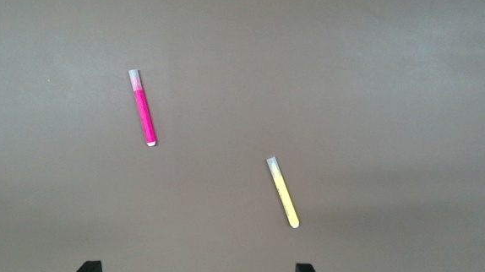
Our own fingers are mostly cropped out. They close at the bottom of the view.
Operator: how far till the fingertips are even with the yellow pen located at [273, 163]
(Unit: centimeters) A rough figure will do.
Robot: About 40cm
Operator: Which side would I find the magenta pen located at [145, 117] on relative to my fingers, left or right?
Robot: Left
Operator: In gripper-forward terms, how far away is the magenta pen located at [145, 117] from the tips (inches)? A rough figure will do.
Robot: About 16in
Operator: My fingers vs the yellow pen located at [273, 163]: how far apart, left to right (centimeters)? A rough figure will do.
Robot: 10cm to the right
